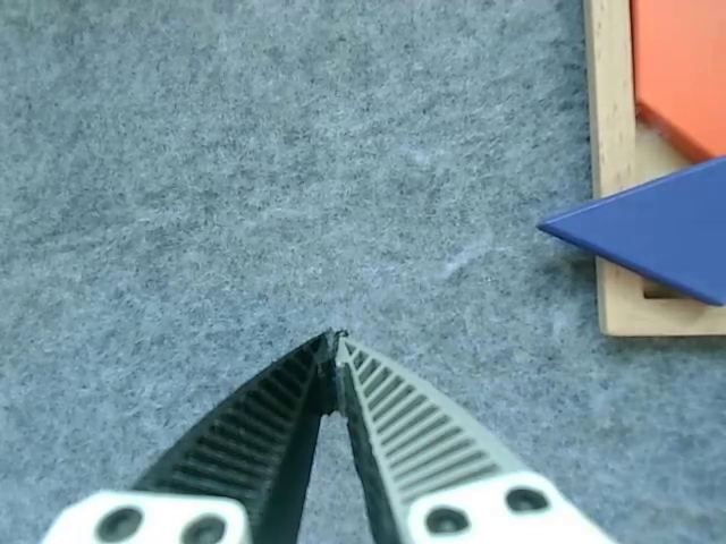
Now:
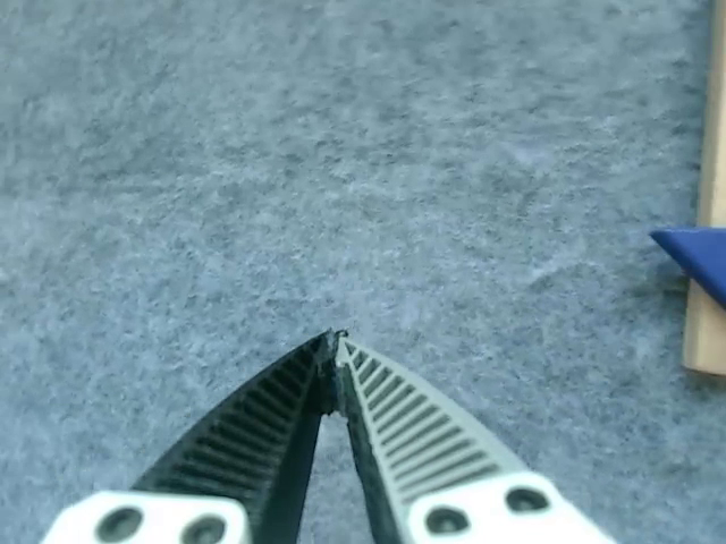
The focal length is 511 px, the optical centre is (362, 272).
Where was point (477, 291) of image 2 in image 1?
[399, 294]
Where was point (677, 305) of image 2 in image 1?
[587, 275]
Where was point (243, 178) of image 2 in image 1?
[166, 221]
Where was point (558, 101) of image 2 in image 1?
[446, 98]
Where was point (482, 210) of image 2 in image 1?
[392, 214]
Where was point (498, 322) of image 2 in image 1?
[423, 319]
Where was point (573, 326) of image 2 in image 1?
[493, 312]
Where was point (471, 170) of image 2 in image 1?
[376, 178]
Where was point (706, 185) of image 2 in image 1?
[595, 155]
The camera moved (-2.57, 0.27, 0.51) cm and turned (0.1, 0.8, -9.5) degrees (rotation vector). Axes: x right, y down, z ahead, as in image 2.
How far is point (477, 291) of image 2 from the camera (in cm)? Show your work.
Same point in image 1: (399, 294)
Lens distortion: small
With the camera's turn undone = (399, 294) rotated by (-0.1, -0.8, 9.5) degrees = (388, 300)
Disparity in x = 388 - 477 = -89 px
Pixels from centre = 388 - 362 = 26 px
Depth = (focal length · move right - pixels from centre · move ahead) / disparity = (511 · (-2.57) - 26 · 0.51) / (-89) = (-1313.27 - 13.26) / (-89) = -1326.53 / (-89) = 14.9 cm
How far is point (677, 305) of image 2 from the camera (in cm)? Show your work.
Same point in image 1: (587, 275)
Lens distortion: small
With the camera's turn undone = (587, 275) rotated by (-0.1, -0.8, 9.5) degrees = (575, 312)
Disparity in x = 575 - 677 = -102 px
Pixels from centre = 575 - 362 = 213 px
Depth = (focal length · move right - pixels from centre · move ahead) / disparity = (511 · (-2.57) - 213 · 0.51) / (-102) = (-1313.27 - 108.63) / (-102) = -1421.9 / (-102) = 13.9 cm
